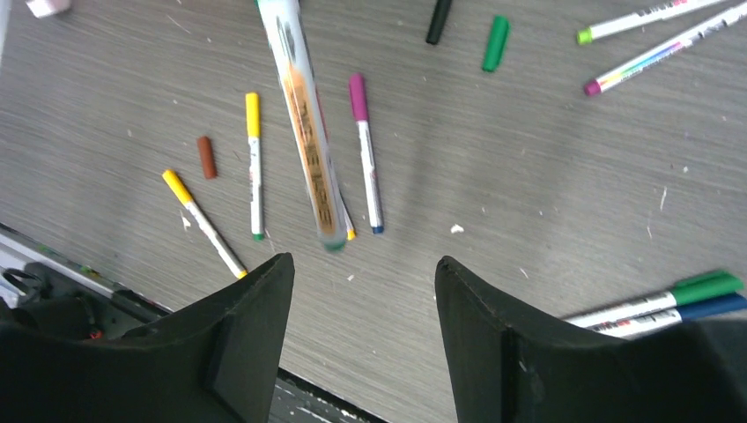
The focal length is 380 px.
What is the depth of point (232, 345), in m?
0.084
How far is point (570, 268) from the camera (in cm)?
30.3
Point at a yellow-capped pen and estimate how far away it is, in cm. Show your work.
Position in the image: (253, 99)
Edges: (252, 92), (258, 239)
Apparent span = √((258 - 252)² + (239 - 92)²) = 147 px
Actual span ≈ 14.1 cm
Depth = focal length × actual span / apparent span = 380 × 14.1 / 147 = 36.4 cm
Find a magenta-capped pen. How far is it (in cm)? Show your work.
Position in the image: (358, 106)
Edges: (355, 74), (377, 233)
Apparent span = √((377 - 355)² + (233 - 74)²) = 161 px
Actual span ≈ 14.0 cm
Depth = focal length × actual span / apparent span = 380 × 14.0 / 161 = 33.0 cm
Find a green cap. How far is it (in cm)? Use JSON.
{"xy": [714, 284], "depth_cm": 26.9}
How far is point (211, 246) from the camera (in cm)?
39.6
